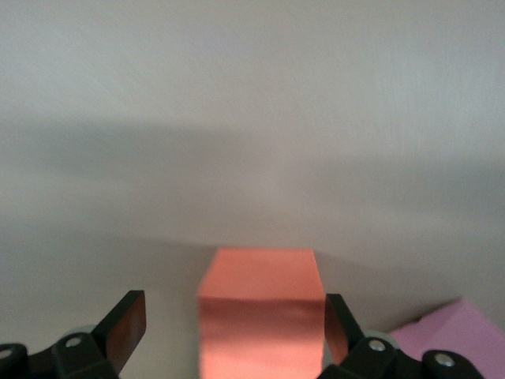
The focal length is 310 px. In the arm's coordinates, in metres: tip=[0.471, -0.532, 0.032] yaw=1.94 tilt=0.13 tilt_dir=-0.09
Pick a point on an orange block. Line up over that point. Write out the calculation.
Orange block: pixel (260, 312)
Where the gripper would land: (235, 308)
Gap right in the image ≈ 0.014 m
Gap up in the image ≈ 0.009 m
Image right, in the arm's axes = (cos(yaw), sin(yaw)) = (cos(1.94), sin(1.94)) = (-0.361, 0.933)
Image up, in the arm's axes = (-sin(yaw), cos(yaw)) = (-0.933, -0.361)
Move = gap right × image right + gap up × image up = 0.014 × (-0.361, 0.933) + 0.009 × (-0.933, -0.361) = (-0.013, 0.010) m
Target = tip + move = (0.471, -0.532) + (-0.013, 0.010) = (0.458, -0.522) m
Length of the move = √((-0.013)² + 0.010²) = 0.016 m
Lined up to begin with (within 0.02 m)? 0.016 < 0.02, so yes
